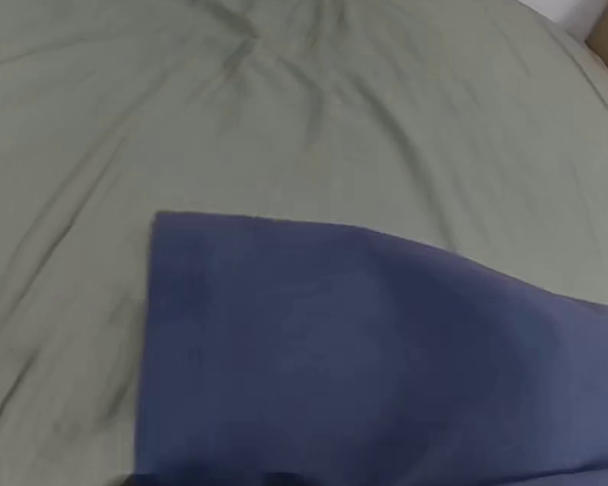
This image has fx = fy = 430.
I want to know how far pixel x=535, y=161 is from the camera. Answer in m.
About 0.351 metres
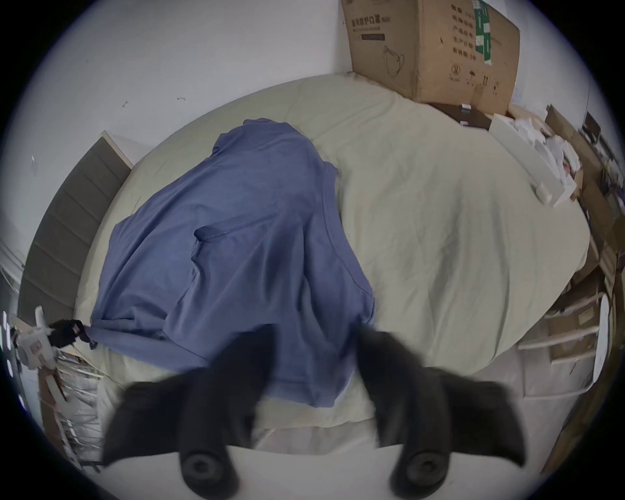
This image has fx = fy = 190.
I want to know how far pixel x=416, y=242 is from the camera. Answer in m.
About 0.190 metres
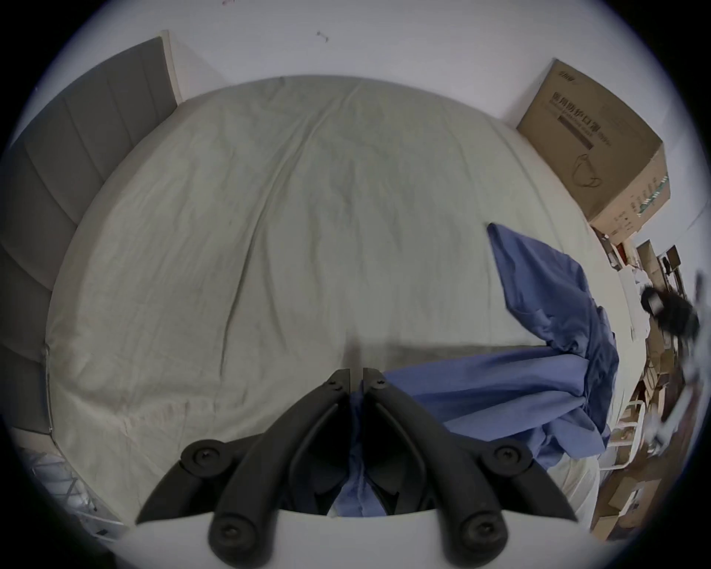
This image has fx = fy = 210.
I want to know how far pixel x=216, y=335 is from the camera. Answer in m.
About 0.146 metres
